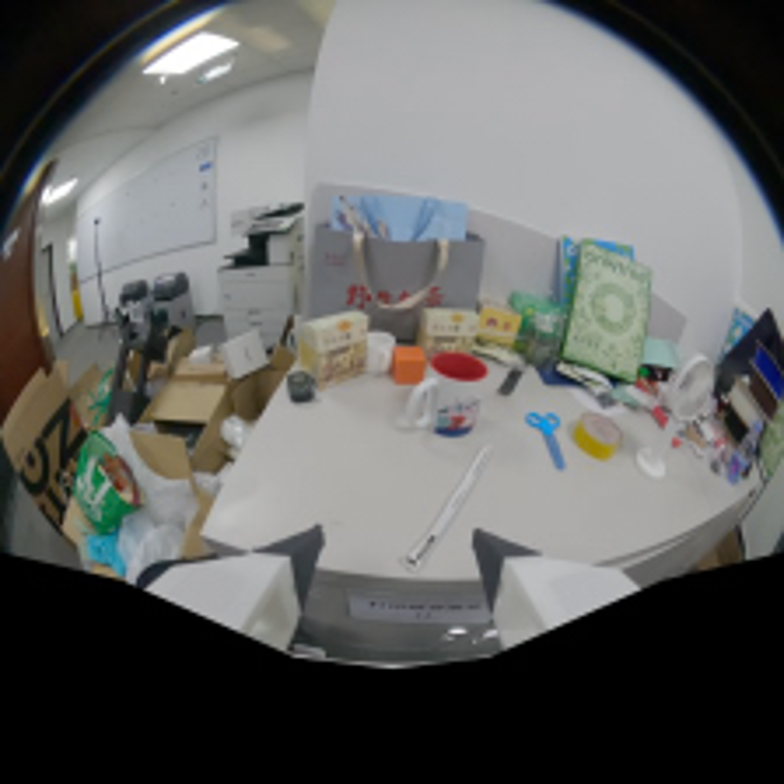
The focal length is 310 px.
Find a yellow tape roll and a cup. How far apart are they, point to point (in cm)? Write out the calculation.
Yellow tape roll: at (593, 435), depth ≈ 38.5 cm
Cup: at (446, 400), depth ≈ 39.4 cm
Offset across the image ≈ 23.8 cm
Depth offset = 39.4 − 38.5 = 0.9 cm
Distance = √(offset across the image² + depth offset²) = √(23.8² + 0.9²) = 23.8 cm
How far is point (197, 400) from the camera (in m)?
1.35
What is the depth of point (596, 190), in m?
0.49
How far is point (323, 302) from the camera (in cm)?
59.3
